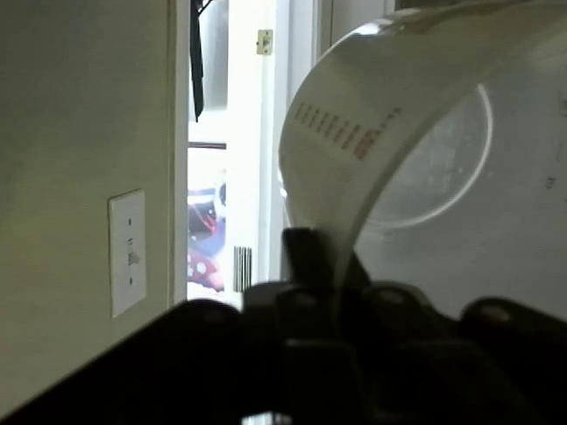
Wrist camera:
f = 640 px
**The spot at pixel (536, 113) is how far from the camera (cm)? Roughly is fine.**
I'd estimate 23cm.

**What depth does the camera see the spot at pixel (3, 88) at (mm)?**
Approximately 442mm.

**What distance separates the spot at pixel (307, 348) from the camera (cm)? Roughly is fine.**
It's about 10cm away.

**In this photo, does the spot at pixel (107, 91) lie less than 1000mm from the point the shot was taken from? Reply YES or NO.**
YES.

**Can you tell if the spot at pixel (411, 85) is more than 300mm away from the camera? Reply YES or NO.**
NO.

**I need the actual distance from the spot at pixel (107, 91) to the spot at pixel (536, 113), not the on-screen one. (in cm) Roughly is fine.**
Somewhere around 43cm.

